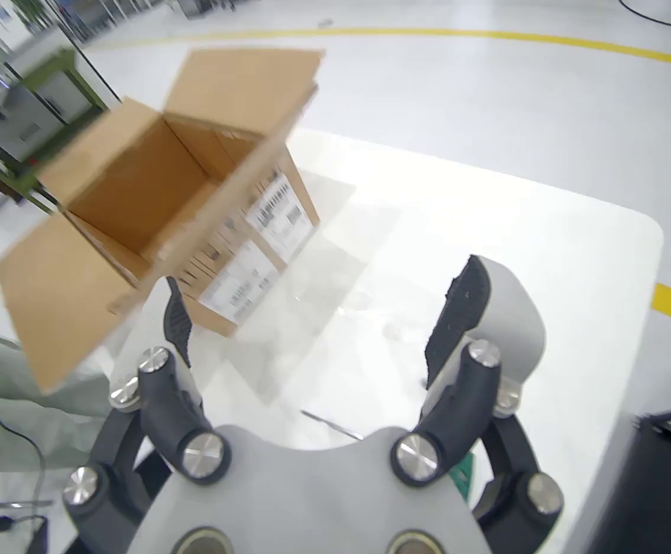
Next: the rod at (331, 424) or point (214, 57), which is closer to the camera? the rod at (331, 424)
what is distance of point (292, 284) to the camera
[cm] 42.2 cm
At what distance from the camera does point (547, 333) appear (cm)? 31.7 cm
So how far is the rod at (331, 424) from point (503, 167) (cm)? 127.1 cm
